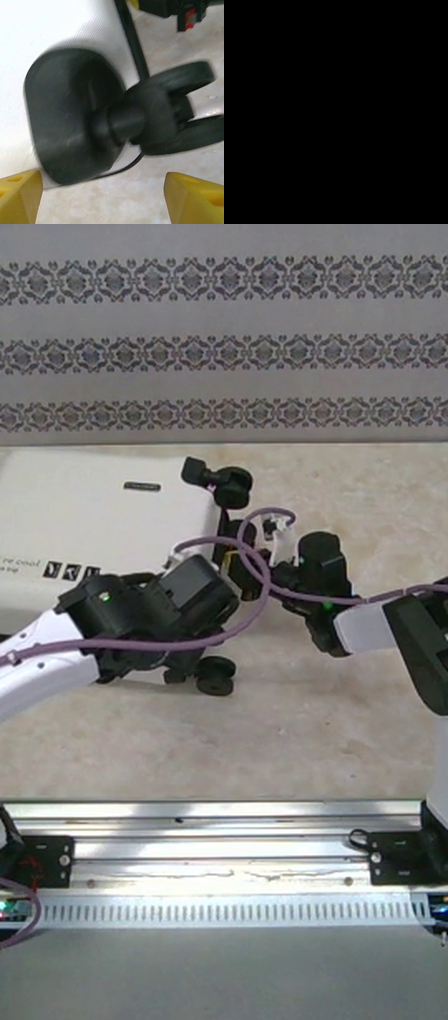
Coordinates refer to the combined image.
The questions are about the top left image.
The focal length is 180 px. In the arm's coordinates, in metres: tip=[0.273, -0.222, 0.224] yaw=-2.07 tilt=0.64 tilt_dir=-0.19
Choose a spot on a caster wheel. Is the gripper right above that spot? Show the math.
Caster wheel: at (188, 112)
Spot straight below the gripper: (132, 154)
Gap right in the picture ~ 0.042 m
Gap up in the picture ~ 0.033 m
Picture right, in the arm's axes = (cos(yaw), sin(yaw)) = (cos(-2.07), sin(-2.07)) = (-0.479, -0.878)
Picture up, in the arm's axes = (-sin(yaw), cos(yaw)) = (0.878, -0.479)
Move = gap right * picture right + gap up * picture up = 0.042 * (-0.479, -0.878) + 0.033 * (0.878, -0.479) = (0.009, -0.053) m
New position = tip + move = (0.273, -0.222) + (0.009, -0.053) = (0.282, -0.275) m
Distance to move = sqrt(0.009**2 + (-0.053)**2) = 0.054 m
Lined up (within 0.02 m)? 0.054 >= 0.02, so no
